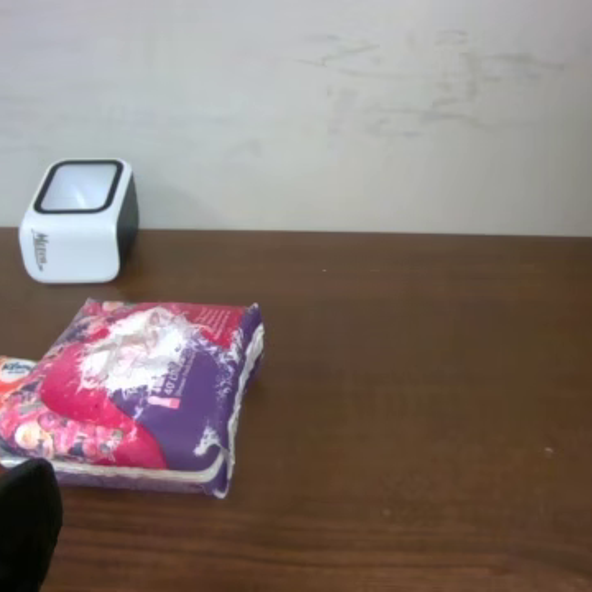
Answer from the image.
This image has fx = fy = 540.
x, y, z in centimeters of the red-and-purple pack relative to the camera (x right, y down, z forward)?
(-10.3, 5.8, 27.6)
